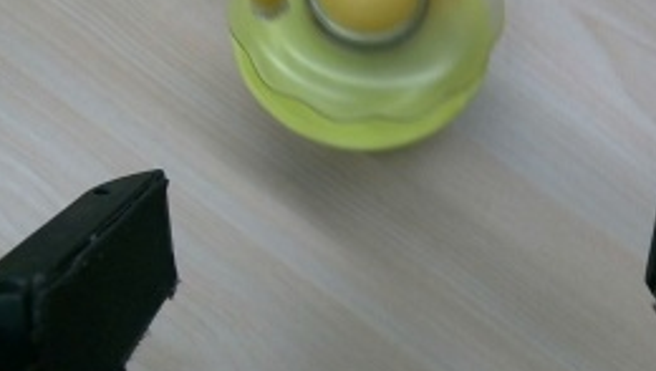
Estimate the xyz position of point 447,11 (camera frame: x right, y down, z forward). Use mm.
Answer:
(36, -52, 159)

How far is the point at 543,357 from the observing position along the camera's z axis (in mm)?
202

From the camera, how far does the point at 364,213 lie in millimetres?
211

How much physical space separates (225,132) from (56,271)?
0.154 meters

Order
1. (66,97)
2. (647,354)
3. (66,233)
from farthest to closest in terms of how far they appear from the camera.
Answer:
(66,97), (647,354), (66,233)

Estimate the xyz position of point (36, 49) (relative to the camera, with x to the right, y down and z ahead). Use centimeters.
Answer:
(-11.7, -5.5, 22.6)

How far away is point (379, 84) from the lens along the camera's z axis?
161 mm

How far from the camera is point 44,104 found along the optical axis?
0.733 feet

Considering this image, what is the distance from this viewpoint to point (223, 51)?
0.724 feet

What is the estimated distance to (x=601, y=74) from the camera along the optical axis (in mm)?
210

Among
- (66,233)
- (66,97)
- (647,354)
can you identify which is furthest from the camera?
(66,97)

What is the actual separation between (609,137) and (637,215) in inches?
1.26

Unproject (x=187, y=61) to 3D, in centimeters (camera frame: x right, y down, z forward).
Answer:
(-5.6, -5.0, 22.1)

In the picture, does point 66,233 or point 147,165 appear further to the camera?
point 147,165

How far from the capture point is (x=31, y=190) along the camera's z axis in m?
0.221

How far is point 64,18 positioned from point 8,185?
70 millimetres

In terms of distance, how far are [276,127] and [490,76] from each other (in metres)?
0.087

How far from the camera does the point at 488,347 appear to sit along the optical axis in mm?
204

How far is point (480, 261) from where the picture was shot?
0.207 metres

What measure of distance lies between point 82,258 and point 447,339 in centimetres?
16.1

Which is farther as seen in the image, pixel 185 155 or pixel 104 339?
pixel 185 155

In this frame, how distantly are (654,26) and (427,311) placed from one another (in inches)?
5.77
